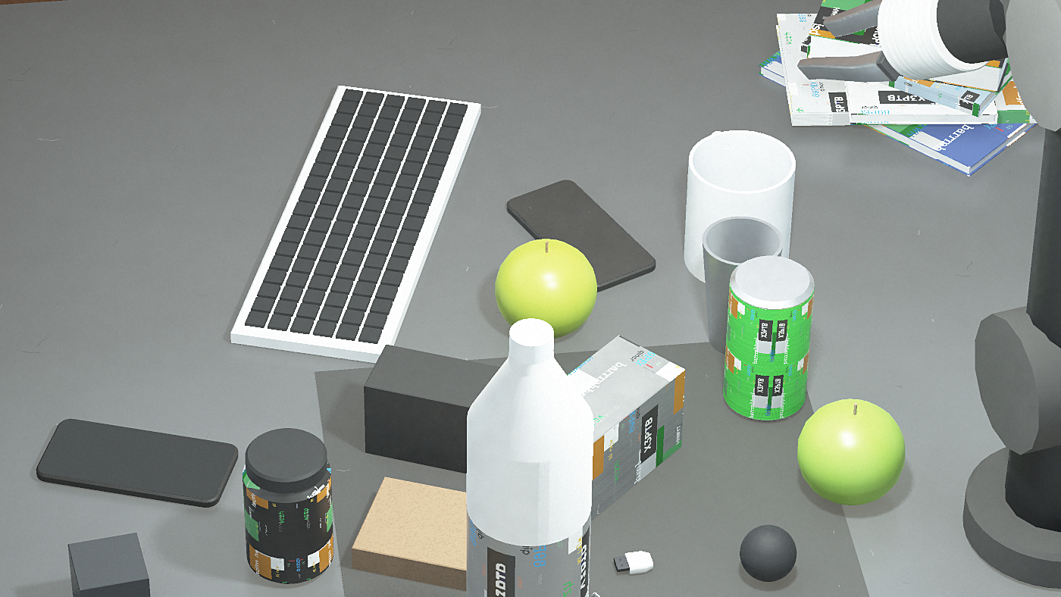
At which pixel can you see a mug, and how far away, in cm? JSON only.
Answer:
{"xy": [737, 187], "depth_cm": 294.6}

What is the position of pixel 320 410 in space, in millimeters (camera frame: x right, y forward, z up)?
(-167, 2778, -89)

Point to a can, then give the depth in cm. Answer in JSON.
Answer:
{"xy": [768, 338], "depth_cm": 271.5}

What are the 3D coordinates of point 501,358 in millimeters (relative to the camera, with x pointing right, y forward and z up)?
(-24, 2831, -49)

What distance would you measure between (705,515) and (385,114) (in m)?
0.569

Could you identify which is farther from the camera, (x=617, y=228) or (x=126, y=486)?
(x=617, y=228)

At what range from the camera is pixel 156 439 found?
107.77 inches

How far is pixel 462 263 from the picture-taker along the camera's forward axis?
9.616 ft

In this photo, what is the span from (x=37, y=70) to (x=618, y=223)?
22.21 inches

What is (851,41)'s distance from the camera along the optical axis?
10.052 ft

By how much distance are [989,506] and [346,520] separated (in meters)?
0.490

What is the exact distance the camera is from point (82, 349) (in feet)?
9.303

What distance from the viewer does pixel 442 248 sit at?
294.7cm

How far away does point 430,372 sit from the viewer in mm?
2708

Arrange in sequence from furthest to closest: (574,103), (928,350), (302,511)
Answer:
(574,103) → (928,350) → (302,511)

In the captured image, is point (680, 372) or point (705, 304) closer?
point (680, 372)

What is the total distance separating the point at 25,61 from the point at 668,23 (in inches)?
23.14

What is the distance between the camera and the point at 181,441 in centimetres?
273.6

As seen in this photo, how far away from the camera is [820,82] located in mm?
3103
